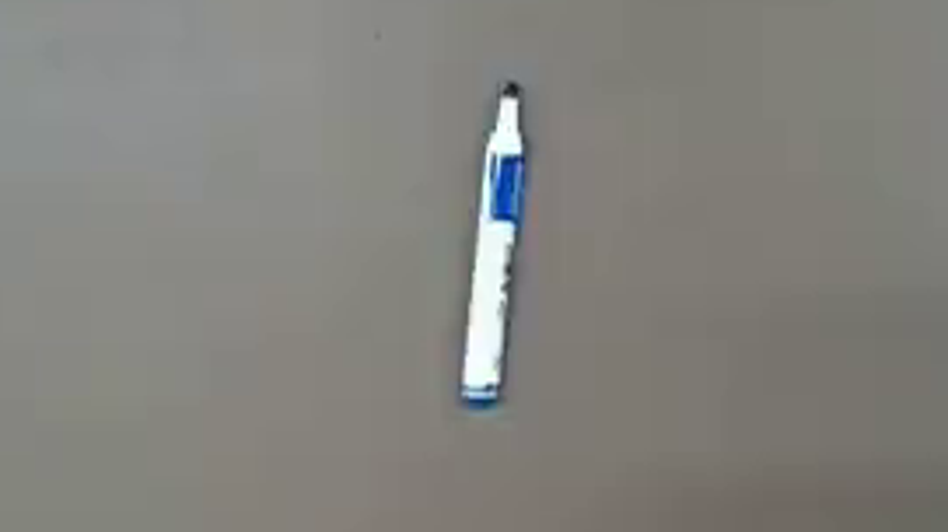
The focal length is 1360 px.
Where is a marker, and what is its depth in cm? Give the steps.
Position in the image: (501, 155)
Edge pixels: (479, 408), (512, 84)
Span in pixels = sqrt((512 - 479)^2 + (408 - 84)^2) = 326 px
Physical span: about 13.7 cm
Distance from the camera = focal length * physical span / span in pixels = 1360 * 13.7 / 326 = 57.2 cm
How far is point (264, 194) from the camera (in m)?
0.584
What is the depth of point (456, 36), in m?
0.572
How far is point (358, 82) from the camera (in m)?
0.576
